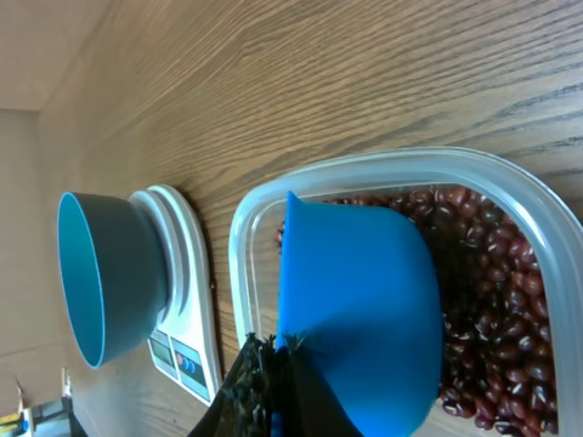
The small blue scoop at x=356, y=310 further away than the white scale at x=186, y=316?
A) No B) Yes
A
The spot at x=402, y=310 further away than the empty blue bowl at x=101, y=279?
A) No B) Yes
A
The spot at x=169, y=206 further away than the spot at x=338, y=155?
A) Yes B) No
A
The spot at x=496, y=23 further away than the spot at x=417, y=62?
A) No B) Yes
A
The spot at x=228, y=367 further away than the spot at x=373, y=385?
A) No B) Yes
B
